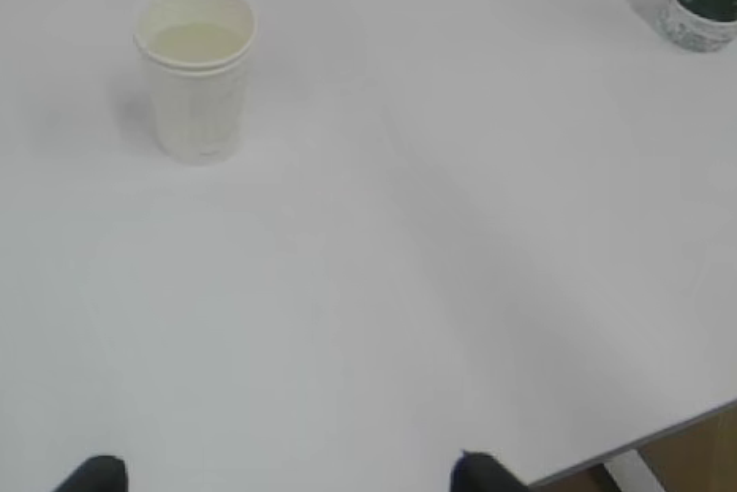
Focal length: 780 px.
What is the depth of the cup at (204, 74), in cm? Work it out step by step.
True span ≈ 5.8 cm
Endpoints: (144, 74), (245, 74)
Span in pixels = 245 - 144 = 101 px
Depth = focal length * true span / span in pixels = 780 * 5.8 / 101 = 44.8 cm
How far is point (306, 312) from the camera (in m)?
0.44
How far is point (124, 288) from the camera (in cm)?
44.3
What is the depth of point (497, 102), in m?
0.54
